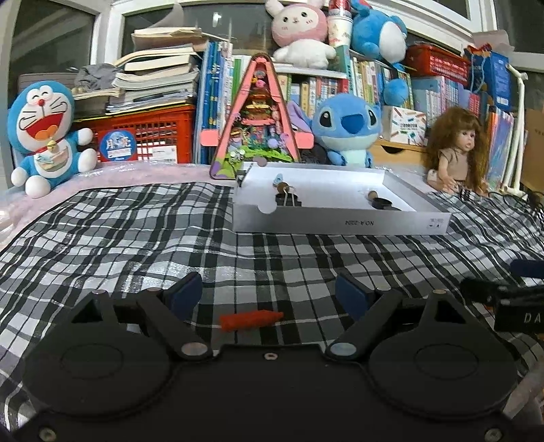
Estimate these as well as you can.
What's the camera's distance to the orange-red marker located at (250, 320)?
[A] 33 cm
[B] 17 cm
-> [B]
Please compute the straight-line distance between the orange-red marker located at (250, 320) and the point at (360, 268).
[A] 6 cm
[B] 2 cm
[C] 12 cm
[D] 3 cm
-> [C]
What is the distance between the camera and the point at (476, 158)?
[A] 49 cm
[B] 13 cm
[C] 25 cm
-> [A]
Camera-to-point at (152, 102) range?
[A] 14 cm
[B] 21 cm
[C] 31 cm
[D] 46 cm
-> [D]
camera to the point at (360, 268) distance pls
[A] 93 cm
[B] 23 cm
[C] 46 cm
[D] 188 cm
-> [B]
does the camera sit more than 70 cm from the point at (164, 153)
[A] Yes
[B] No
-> [B]
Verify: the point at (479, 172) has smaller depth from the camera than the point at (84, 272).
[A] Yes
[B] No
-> [B]
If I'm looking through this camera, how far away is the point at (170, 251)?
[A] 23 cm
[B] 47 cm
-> [A]
